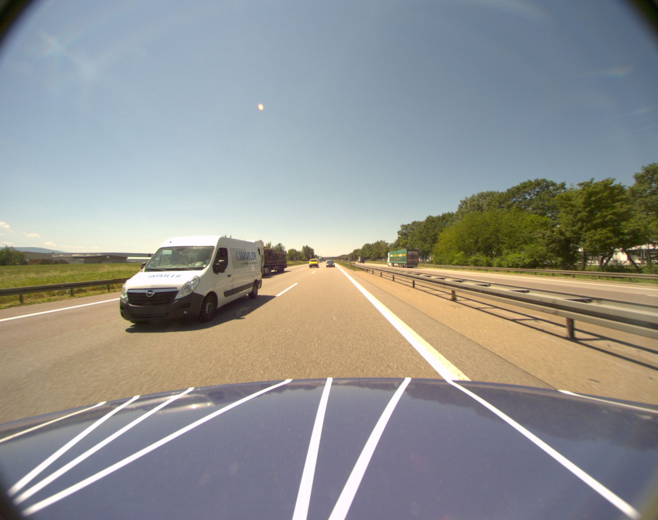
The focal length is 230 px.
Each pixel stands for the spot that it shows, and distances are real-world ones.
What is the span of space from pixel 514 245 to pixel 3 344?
4462 cm

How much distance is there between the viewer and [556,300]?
29.7ft

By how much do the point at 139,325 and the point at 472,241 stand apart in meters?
49.1

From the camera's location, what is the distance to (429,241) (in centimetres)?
7814

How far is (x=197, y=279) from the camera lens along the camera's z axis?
6022mm

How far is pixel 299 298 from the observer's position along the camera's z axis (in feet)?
33.3

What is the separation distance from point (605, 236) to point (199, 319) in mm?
31650

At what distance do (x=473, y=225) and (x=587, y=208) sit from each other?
20.0 m

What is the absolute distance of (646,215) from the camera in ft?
94.2

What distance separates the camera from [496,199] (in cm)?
5323

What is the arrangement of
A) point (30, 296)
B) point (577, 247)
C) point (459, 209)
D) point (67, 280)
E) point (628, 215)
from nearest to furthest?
point (30, 296) < point (67, 280) < point (628, 215) < point (577, 247) < point (459, 209)

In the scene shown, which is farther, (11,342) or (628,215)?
(628,215)

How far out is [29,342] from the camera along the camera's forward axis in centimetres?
534

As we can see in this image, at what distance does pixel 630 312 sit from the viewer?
23.8 ft

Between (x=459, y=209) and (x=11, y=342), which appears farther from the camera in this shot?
(x=459, y=209)

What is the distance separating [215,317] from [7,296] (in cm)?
1070

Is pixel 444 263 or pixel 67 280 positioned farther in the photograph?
pixel 444 263

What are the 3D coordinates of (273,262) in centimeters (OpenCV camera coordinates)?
(-705, -2, 2860)

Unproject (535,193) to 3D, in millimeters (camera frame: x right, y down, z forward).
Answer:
(38595, -13104, 43572)

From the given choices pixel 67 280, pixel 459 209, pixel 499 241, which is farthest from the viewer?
pixel 459 209

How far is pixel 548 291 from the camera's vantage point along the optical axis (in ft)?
40.8

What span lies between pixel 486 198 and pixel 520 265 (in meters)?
35.3

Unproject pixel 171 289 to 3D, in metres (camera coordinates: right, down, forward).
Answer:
(-3.87, 0.64, 5.62)
